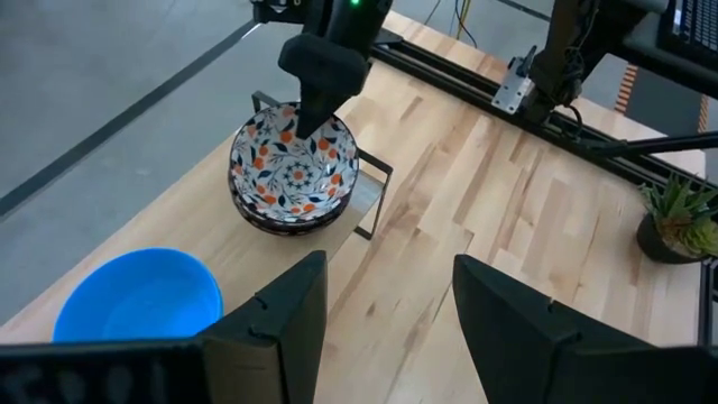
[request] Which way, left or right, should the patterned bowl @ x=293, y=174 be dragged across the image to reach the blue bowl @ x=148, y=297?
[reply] left
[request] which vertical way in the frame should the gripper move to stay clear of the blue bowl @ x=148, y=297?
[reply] up
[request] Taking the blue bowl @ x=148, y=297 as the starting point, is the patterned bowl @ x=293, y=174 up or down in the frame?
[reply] up
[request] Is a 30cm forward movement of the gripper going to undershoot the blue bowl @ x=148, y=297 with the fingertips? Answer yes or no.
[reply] no
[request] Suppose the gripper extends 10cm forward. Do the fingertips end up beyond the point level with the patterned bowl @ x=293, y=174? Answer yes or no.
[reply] no
